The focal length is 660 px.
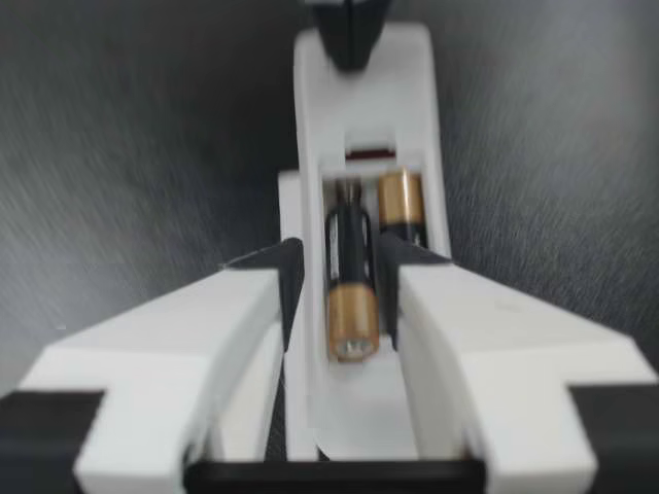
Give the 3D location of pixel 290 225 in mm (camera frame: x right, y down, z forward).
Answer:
(-12, -10, 223)

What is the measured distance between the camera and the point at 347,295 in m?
0.182

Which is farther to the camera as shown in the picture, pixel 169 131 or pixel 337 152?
pixel 169 131

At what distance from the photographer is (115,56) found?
24.4cm

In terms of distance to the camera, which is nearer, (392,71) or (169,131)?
(392,71)

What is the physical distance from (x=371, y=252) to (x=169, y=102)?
100 mm

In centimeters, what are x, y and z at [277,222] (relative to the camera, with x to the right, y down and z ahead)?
(-1.7, -1.2, 22.3)

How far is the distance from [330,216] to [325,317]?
0.031 meters

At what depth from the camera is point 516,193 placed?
0.223 m

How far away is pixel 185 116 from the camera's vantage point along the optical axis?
0.774 feet

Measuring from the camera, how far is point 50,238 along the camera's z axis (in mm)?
224

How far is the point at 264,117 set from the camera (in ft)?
0.770

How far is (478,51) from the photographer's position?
24.0cm

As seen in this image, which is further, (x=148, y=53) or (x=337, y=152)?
(x=148, y=53)

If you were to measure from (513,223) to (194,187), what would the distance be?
11.0 centimetres

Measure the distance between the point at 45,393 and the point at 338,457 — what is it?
5.30 inches

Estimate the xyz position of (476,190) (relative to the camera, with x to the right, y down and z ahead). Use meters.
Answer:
(0.051, -0.022, 0.224)

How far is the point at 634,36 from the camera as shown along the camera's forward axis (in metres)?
0.240

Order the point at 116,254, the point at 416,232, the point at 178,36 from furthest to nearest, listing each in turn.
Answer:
the point at 178,36, the point at 116,254, the point at 416,232

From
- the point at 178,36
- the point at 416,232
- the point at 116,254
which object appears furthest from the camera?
the point at 178,36

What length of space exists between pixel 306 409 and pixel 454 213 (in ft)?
0.267

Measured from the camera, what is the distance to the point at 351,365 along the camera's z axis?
7.19 inches

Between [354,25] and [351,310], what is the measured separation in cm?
7.8
